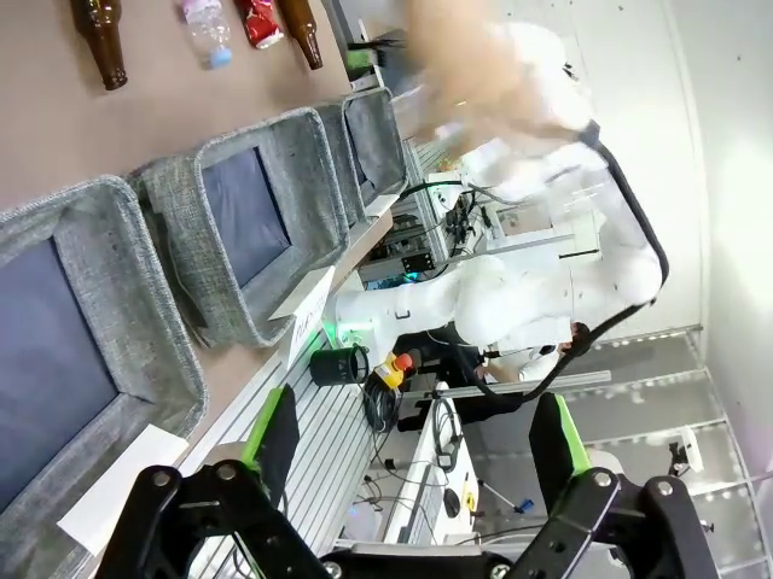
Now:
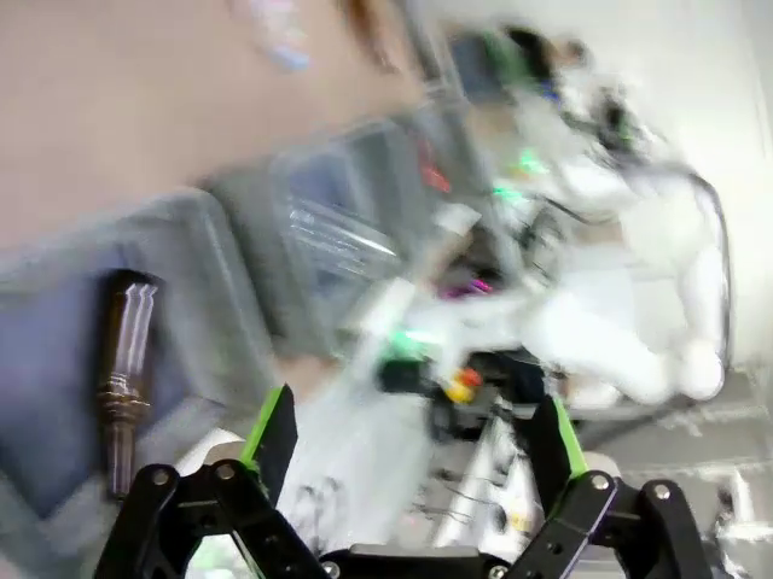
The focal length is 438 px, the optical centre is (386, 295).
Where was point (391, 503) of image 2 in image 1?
[336, 496]
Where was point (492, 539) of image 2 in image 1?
[445, 523]
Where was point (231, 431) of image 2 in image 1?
[159, 427]
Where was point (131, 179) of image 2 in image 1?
[51, 171]
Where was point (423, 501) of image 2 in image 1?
[369, 492]
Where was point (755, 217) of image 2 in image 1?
[687, 197]
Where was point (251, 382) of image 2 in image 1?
[179, 376]
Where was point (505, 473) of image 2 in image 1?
[448, 458]
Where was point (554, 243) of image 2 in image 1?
[484, 229]
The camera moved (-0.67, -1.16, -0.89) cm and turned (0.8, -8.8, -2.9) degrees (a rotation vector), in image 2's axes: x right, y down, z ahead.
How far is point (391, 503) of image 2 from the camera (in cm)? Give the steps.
Same point in image 1: (336, 496)
Lens distortion: too large to triangulate
Depth ≈ 91.6 cm
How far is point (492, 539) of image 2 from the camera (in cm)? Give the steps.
Same point in image 1: (445, 523)
Lens distortion: too large to triangulate
Depth ≈ 111.7 cm
